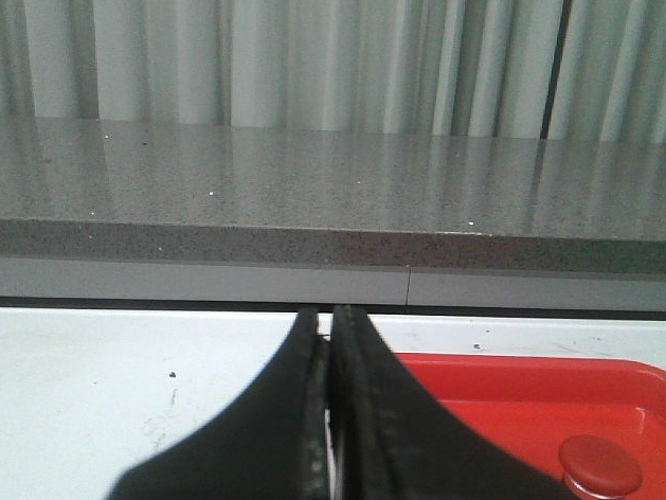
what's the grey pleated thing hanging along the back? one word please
curtain

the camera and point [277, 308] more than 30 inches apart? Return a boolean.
false

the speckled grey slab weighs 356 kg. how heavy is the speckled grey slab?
356 kg

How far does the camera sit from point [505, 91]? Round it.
41 inches

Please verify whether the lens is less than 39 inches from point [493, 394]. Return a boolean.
true

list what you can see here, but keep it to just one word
gripper

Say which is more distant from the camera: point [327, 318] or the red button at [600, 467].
point [327, 318]

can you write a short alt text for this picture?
a dark gripper reaches over a white surface with a red panel, in front of a speckled grey ledge and a pleated curtain.

